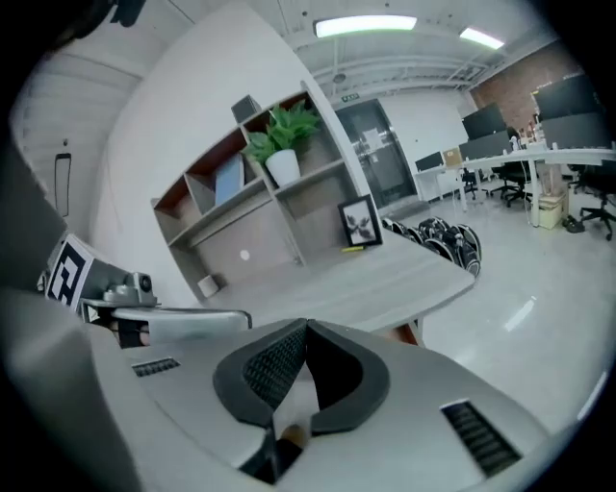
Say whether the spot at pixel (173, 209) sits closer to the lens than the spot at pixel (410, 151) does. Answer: yes
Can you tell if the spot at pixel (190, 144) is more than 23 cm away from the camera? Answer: yes
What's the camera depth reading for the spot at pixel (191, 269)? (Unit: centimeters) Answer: approximately 64.3 cm
